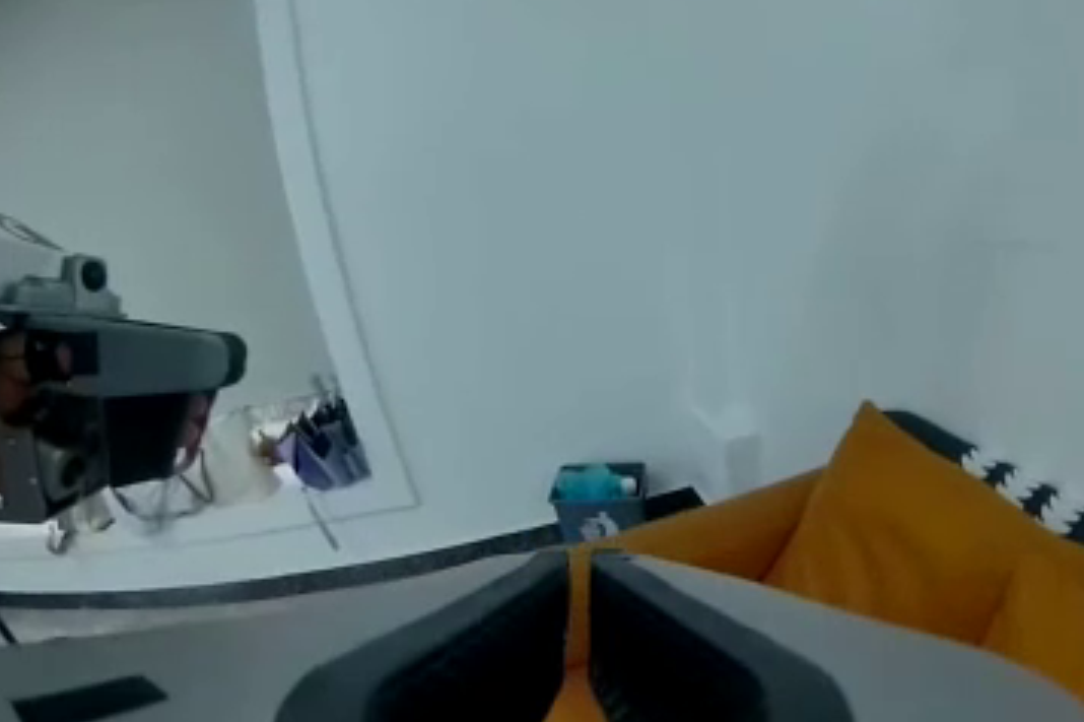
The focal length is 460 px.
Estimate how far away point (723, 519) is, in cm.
69.6
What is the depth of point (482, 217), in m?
1.194
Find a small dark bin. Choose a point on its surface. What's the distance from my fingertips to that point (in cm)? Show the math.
Where the fingertips would meet: at (552, 527), depth ≈ 10.7 cm
Small dark bin: at (583, 519), depth ≈ 124.5 cm
Forward = object depth - fingertip depth = 124.5 - 10.7 = 113.8 cm
Right of the fingertips ≈ 1.2 cm
Down from the fingertips ≈ 54.1 cm
Straight-line distance = sqrt(forward^2 + right^2 + down^2) = sqrt(113.8^2 + 1.2^2 + 54.1^2) = 126.0 cm
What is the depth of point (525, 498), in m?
1.370
